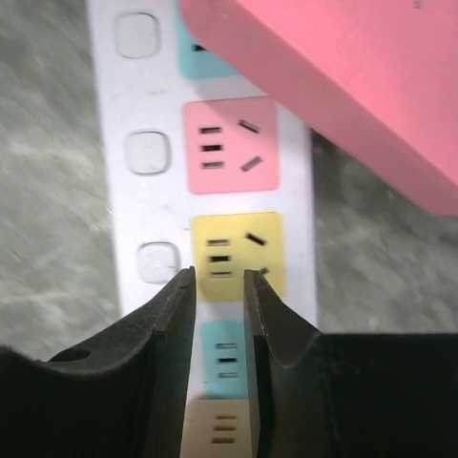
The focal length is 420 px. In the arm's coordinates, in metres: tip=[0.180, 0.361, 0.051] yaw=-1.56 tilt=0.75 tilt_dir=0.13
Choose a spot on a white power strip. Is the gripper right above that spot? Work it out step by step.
White power strip: at (210, 181)
Going straight down, the gripper lands at: (224, 272)
Gap right in the picture ≈ -0.006 m
Gap up in the picture ≈ 0.035 m
Picture right, in the arm's axes = (cos(yaw), sin(yaw)) = (cos(-1.56), sin(-1.56)) = (0.011, -1.000)
Picture up, in the arm's axes = (-sin(yaw), cos(yaw)) = (1.000, 0.011)
Move = gap right * picture right + gap up * picture up = -0.006 * (0.011, -1.000) + 0.035 * (1.000, 0.011) = (0.035, 0.006) m
Target = tip + move = (0.180, 0.361) + (0.035, 0.006) = (0.215, 0.367) m
Length of the move = sqrt(0.035^2 + 0.006^2) = 0.036 m
Lined up (within 0.02 m)? 0.036 >= 0.02, so no
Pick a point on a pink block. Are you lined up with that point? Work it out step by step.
Pink block: at (399, 72)
Going straight down, the gripper lands at: (224, 272)
Gap right in the picture ≈ 0.055 m
Gap up in the picture ≈ 0.067 m
Picture right, in the arm's axes = (cos(yaw), sin(yaw)) = (cos(-1.56), sin(-1.56)) = (0.011, -1.000)
Picture up, in the arm's axes = (-sin(yaw), cos(yaw)) = (1.000, 0.011)
Move = gap right * picture right + gap up * picture up = 0.055 * (0.011, -1.000) + 0.067 * (1.000, 0.011) = (0.068, -0.054) m
Target = tip + move = (0.180, 0.361) + (0.068, -0.054) = (0.248, 0.307) m
Length of the move = sqrt(0.068^2 + (-0.054)^2) = 0.087 m
Lined up (within 0.02 m)? 0.087 >= 0.02, so no
